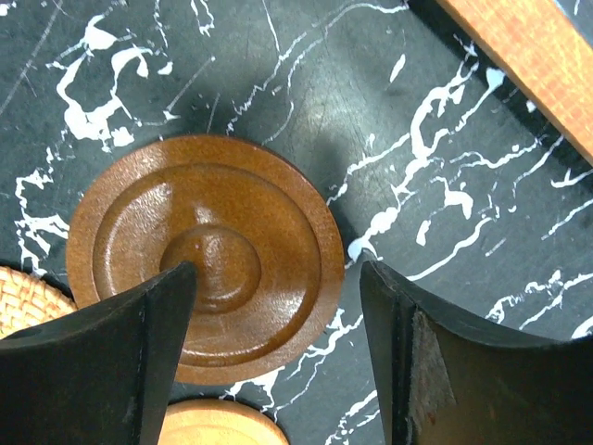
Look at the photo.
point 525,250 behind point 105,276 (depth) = 2.3 cm
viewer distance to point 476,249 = 16.5 cm
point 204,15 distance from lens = 12.6 cm
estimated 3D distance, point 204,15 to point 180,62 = 1.8 cm
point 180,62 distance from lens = 13.0 cm
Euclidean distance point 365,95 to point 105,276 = 12.4 cm
